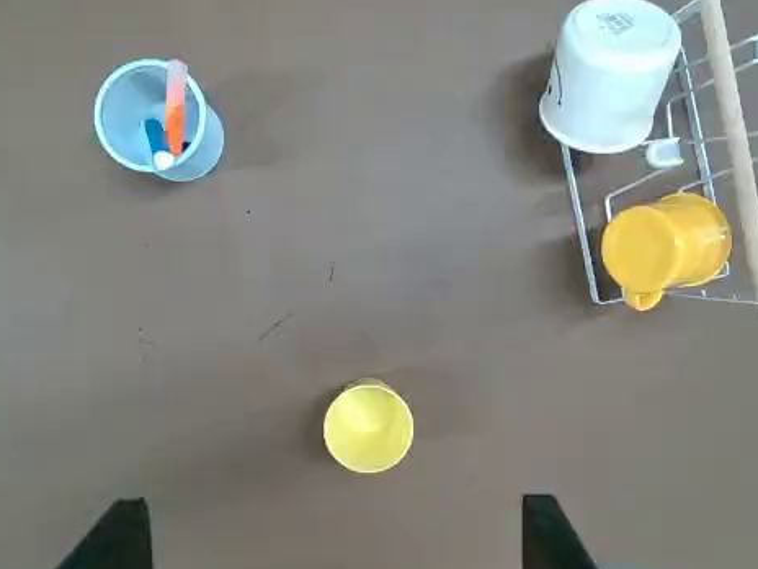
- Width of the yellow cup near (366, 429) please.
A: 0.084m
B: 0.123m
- A
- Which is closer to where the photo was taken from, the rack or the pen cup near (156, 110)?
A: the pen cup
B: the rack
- B
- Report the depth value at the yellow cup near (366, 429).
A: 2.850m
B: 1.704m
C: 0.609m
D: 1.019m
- C
